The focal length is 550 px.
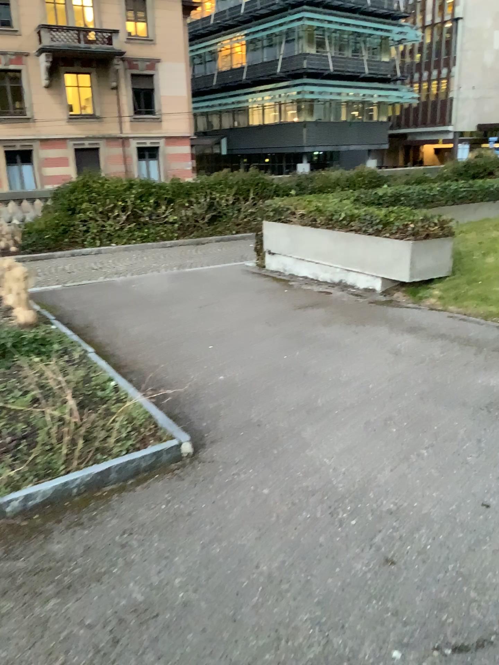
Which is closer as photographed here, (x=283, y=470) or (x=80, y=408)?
(x=283, y=470)

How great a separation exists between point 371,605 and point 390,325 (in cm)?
310

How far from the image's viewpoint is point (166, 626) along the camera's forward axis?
5.73ft

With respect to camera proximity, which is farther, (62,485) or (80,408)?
(80,408)

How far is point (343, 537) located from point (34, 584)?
114 cm

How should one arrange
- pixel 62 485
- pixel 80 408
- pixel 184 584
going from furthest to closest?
pixel 80 408 → pixel 62 485 → pixel 184 584

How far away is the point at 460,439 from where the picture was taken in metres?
2.78

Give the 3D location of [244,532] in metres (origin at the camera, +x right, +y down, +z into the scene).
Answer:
(-0.02, 0.81, 2.16)

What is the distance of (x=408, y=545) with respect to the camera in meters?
2.06

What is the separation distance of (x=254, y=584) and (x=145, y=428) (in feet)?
4.10

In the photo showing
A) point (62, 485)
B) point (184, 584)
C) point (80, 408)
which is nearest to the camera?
point (184, 584)

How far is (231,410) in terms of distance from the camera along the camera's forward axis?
10.7ft

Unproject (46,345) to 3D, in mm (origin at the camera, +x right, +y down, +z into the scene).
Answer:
(-1503, 151, 4109)

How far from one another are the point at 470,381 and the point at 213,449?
1732 mm

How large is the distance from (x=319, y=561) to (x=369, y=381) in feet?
5.57

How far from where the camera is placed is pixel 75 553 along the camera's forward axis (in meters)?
2.08

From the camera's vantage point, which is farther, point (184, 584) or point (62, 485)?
point (62, 485)

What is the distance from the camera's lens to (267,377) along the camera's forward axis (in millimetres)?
3723

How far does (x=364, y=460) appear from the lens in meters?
2.63

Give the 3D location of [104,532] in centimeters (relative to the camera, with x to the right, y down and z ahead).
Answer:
(-57, 83, 219)

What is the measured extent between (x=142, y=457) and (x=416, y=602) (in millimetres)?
1328

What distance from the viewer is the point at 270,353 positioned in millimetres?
4164

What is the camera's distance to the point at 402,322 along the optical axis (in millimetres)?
4695
